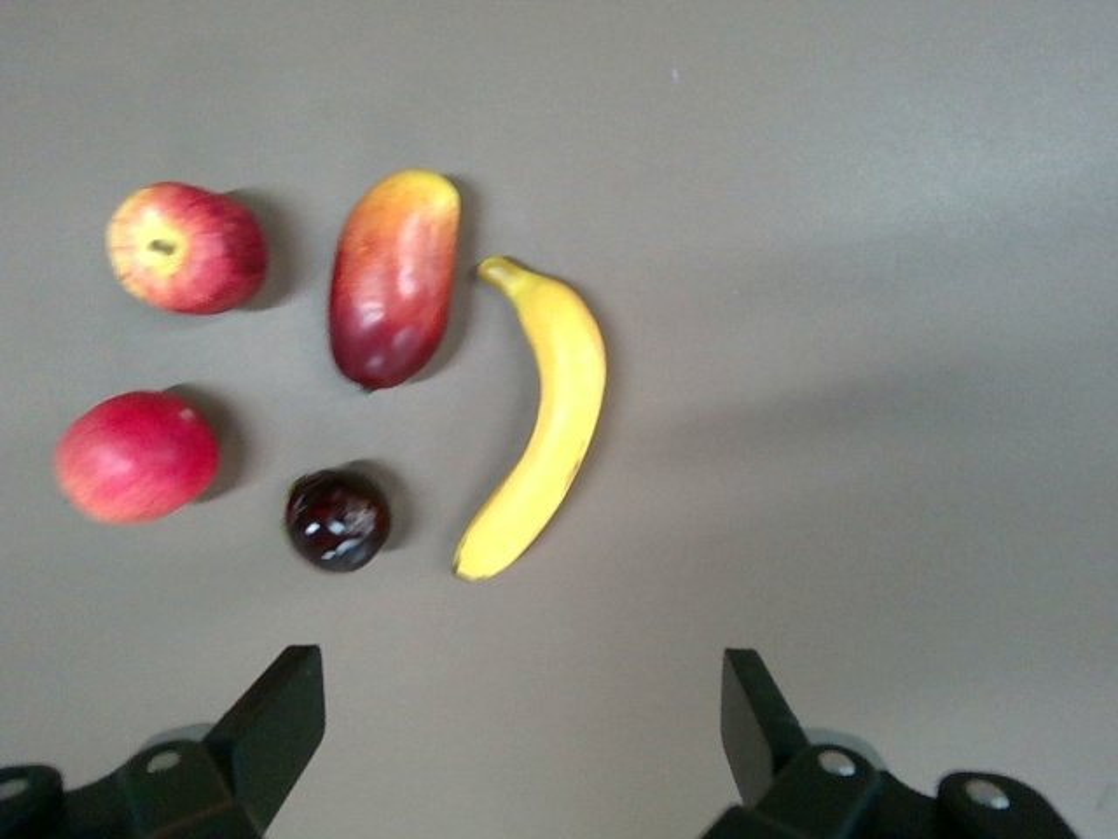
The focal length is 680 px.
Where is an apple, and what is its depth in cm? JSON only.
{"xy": [186, 247], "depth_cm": 34.4}
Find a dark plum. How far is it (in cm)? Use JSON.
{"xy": [339, 520], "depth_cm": 37.9}
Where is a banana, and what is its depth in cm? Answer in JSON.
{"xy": [544, 420], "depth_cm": 38.0}
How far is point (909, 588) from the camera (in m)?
0.42
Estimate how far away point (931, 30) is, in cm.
36.0
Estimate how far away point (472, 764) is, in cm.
46.2
